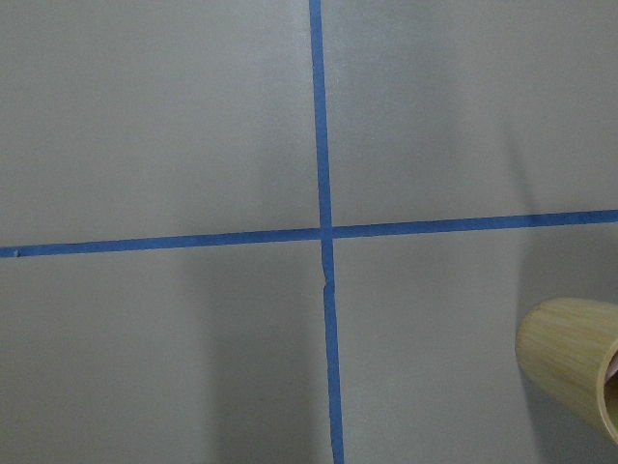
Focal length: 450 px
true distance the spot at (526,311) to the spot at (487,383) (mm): 66
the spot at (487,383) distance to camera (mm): 363
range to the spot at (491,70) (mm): 376
